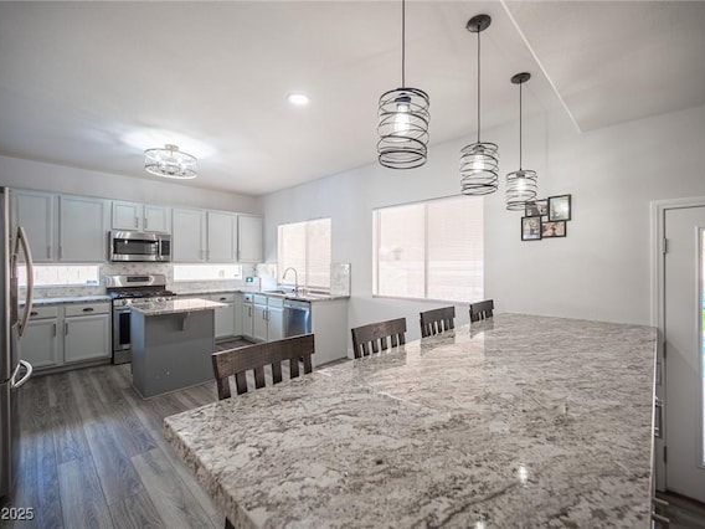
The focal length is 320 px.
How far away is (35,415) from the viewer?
302 cm

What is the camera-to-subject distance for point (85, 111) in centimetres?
296

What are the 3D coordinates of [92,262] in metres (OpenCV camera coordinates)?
(-3.68, -0.03, 4.71)

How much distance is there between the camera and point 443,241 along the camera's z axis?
12.0ft

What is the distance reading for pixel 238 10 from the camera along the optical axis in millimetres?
1784

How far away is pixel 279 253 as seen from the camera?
242 inches

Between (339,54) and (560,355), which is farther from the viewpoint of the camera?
(339,54)

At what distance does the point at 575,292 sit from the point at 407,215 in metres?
1.98

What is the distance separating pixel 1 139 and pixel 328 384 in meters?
4.79

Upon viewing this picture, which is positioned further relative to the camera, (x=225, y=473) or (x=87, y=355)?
(x=87, y=355)

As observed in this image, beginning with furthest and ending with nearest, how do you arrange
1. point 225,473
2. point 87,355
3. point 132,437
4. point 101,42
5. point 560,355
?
point 87,355 > point 132,437 > point 101,42 > point 560,355 > point 225,473

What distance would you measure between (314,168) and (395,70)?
2.51 metres

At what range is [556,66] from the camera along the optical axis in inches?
69.2

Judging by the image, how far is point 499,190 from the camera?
10.3 feet

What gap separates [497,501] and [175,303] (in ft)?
12.6

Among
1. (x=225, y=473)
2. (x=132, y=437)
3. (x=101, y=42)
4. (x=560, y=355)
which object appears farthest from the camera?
(x=132, y=437)

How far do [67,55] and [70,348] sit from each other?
361 cm

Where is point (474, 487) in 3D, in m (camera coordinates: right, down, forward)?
(0.25, 0.46, 0.66)

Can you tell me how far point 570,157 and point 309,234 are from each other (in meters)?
3.79

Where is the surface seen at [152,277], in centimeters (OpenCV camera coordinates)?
(-323, 21, 533)

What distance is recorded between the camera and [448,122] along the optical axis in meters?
3.07

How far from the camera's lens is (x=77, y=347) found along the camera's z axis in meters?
4.27

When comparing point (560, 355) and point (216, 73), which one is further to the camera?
point (216, 73)
